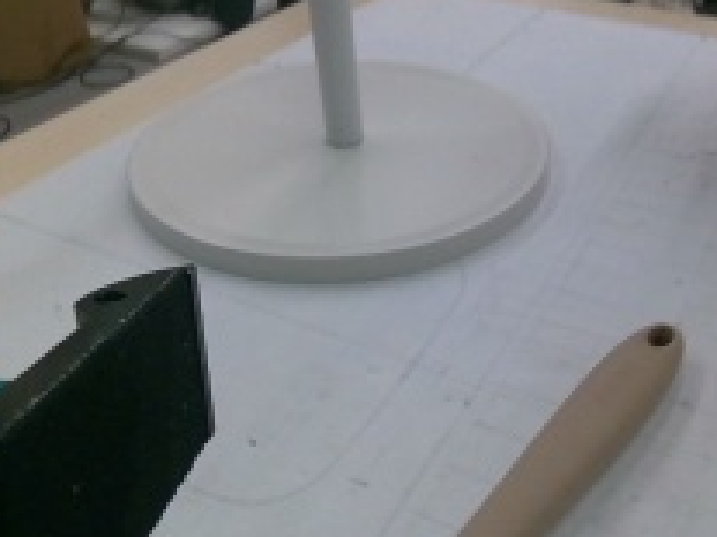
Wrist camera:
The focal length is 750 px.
1. Give an estimate of the distance between the point at column 226, row 57 and the point at column 181, row 393. I need it in centimetres. Use a full sentence.
Measured point to point, the point at column 226, row 57 and the point at column 181, row 393 are 50.7 cm apart.
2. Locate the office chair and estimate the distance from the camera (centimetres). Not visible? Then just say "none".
none
3. Find a tan handle and give the pixel. Not visible? Then just say "none".
column 545, row 486
